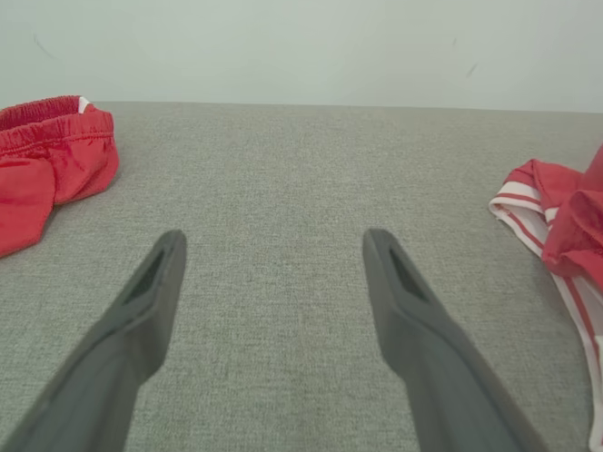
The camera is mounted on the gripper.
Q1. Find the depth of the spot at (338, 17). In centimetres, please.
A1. I'd estimate 57 cm.

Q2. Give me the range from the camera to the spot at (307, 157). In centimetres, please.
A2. The depth is 34 cm.

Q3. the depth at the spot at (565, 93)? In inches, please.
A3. Estimated at 25 in.

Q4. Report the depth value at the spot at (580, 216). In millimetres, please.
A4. Somewhere near 233 mm.

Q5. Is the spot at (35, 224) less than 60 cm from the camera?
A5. Yes

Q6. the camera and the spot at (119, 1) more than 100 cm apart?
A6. No

